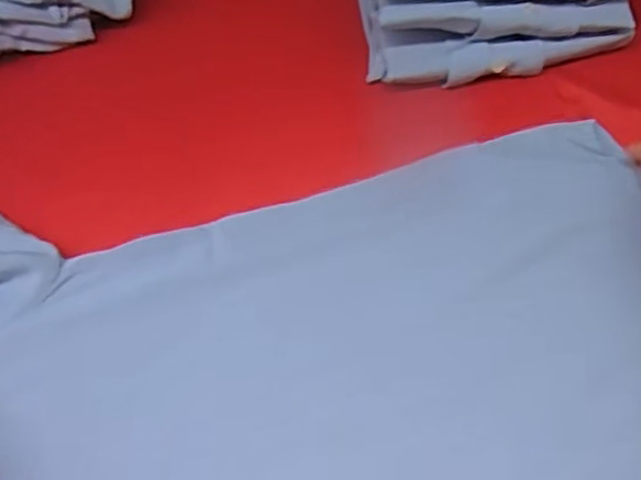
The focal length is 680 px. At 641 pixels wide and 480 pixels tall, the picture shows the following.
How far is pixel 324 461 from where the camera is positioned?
42.1 cm

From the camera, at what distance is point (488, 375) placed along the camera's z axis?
1.455 ft

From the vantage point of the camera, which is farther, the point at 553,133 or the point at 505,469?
the point at 553,133

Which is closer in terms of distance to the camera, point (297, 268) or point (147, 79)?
point (297, 268)

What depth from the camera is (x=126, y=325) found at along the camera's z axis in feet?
1.521

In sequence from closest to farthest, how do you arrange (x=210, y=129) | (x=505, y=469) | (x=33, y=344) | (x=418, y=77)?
(x=505, y=469) → (x=33, y=344) → (x=418, y=77) → (x=210, y=129)

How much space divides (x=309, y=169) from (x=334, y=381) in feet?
0.744

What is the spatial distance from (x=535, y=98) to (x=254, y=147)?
9.68 inches

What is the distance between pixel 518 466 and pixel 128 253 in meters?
0.298

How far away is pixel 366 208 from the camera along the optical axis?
493mm

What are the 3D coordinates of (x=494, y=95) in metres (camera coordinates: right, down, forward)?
(0.149, -0.124, 0.570)

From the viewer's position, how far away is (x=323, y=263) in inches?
18.83

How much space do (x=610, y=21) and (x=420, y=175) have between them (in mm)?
203

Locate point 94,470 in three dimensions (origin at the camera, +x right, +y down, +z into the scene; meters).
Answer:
(-0.132, 0.136, 0.423)

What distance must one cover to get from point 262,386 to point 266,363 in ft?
0.049

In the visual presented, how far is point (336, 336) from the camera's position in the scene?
1.496ft

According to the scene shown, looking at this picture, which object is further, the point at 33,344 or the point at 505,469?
the point at 33,344

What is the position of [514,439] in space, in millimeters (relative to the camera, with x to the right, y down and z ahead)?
(123, 126, 424)

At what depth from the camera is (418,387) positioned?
0.442 m

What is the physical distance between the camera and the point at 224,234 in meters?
0.498

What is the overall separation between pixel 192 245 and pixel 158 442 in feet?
0.442

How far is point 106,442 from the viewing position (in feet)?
1.416

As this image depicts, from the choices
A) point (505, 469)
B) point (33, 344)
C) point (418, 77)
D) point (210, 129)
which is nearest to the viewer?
point (505, 469)
